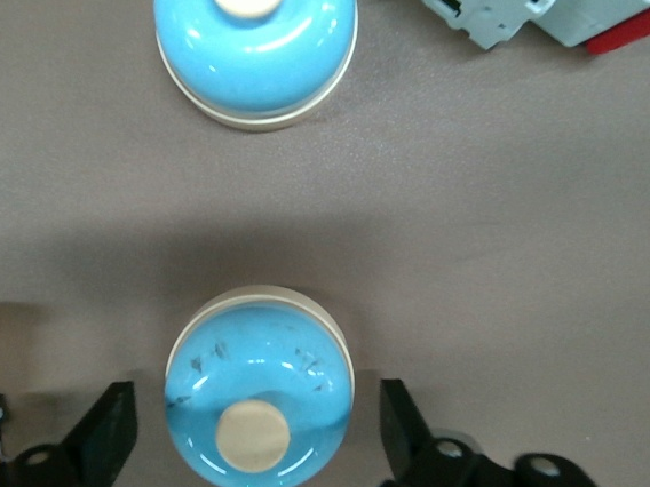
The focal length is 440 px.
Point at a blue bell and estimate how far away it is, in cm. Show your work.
Position in the image: (258, 405)
Opposite edges: (165, 390), (353, 390)
Apparent span = 353 - 165 = 188 px
Actual span ≈ 5.5 cm
Distance from the camera = focal length · actual span / apparent span = 440 · 5.5 / 188 = 12.9 cm
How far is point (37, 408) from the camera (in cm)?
15.8
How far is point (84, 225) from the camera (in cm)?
15.3
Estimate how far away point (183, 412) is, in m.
0.12
